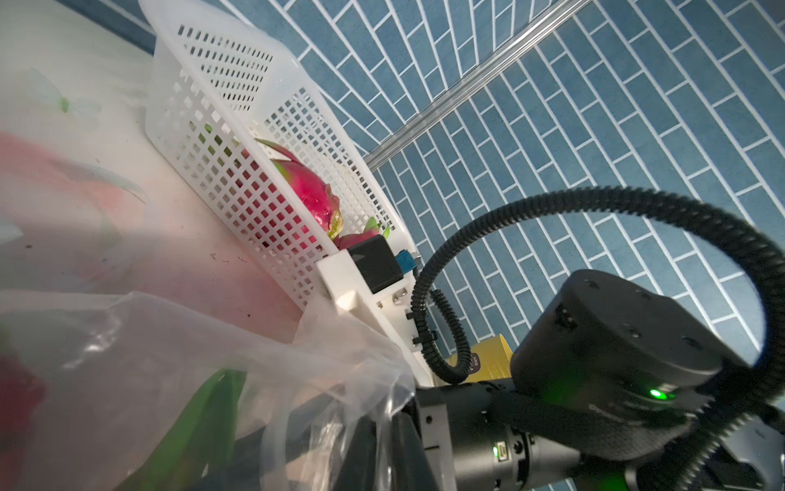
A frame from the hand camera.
**Question:** How much more must the gripper move forward for its fingers to be level with the white basket at [230, 84]? Measure in centimetres. Reply in plain English.
**Answer:** That'd be 32.1cm.

**Question:** how far is the white basket at [230, 84] off the gripper centerline, left or right? Measure in centimetres. Reply in plain English.
**Answer:** Just about 18.3cm to the left.

**Question:** you need to point at the white basket at [230, 84] - up or down in your camera picture? Reply in plain English.
**Answer:** Move up in the image.

